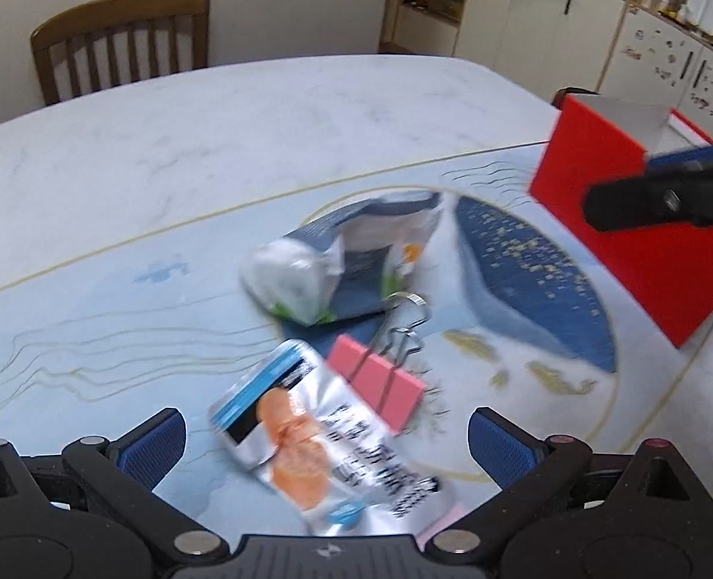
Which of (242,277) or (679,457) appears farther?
(242,277)

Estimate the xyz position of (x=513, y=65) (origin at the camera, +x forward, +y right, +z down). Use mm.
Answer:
(2169, 904, -1270)

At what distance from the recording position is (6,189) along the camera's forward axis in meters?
0.304

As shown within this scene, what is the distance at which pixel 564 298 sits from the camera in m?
0.306

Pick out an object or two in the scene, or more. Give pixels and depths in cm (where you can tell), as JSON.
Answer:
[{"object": "red box", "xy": [634, 237]}, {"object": "pink binder clip", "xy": [380, 380], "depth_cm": 21.4}, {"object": "silver snack packet", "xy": [327, 457], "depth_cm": 18.6}, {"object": "blue printed mat", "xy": [38, 327], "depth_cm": 22.1}, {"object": "crumpled blue-and-white bag", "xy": [350, 262]}]

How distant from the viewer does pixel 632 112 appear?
39.9cm

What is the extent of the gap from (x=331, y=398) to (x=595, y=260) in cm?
27.2

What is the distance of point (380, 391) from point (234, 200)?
19.2 centimetres

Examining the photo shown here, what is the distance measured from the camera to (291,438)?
190 mm

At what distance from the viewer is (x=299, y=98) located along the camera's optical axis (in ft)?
1.516

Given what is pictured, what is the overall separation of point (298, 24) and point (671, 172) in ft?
4.203

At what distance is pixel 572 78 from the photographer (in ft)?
6.177

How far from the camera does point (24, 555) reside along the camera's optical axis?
4.2 centimetres

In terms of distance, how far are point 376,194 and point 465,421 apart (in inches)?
7.89

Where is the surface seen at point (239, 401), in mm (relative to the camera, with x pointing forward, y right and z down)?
(191, -53, 51)

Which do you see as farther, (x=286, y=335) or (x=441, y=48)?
(x=441, y=48)

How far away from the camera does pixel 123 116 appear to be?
0.402 m

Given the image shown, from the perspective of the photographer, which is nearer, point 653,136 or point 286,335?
point 286,335
